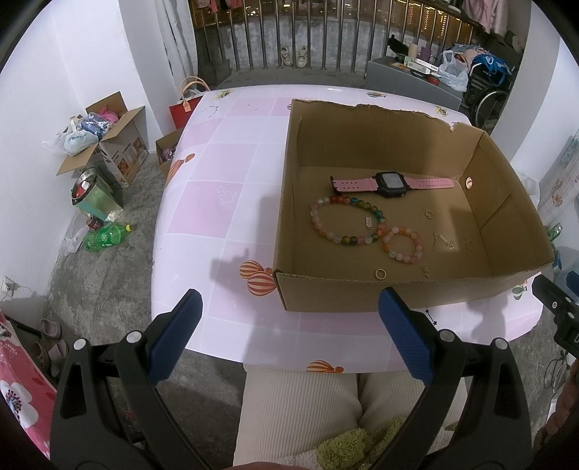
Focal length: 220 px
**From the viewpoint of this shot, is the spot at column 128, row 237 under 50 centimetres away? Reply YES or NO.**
NO.

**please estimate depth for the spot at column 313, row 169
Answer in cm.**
30.3 centimetres.

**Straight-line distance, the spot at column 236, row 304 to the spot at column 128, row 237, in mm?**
852 millimetres.

